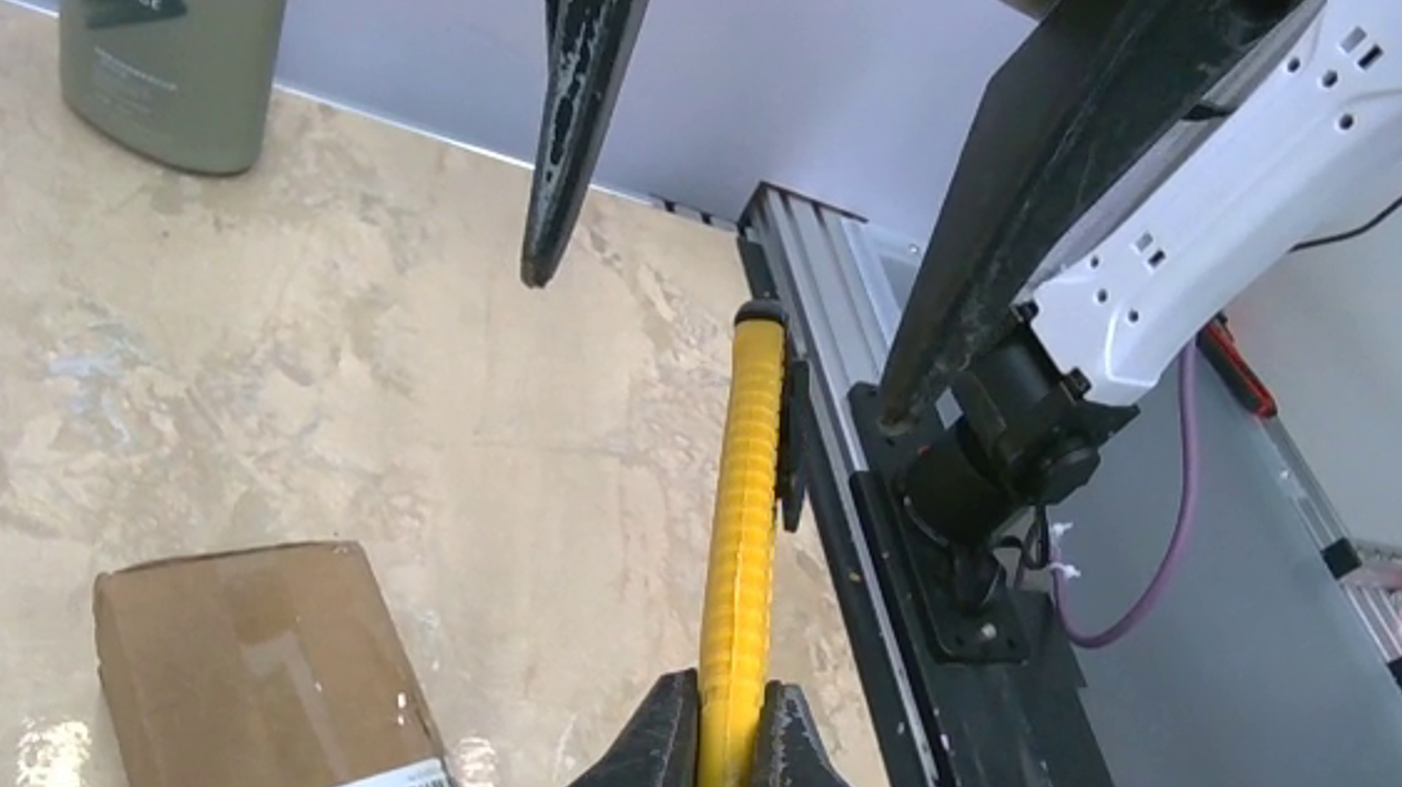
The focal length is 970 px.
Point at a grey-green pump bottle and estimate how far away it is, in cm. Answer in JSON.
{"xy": [168, 18], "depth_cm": 40.2}
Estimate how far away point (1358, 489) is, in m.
2.198
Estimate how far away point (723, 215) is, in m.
0.740
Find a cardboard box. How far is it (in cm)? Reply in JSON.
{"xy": [262, 693], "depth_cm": 27.8}
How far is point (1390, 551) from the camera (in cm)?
88.0
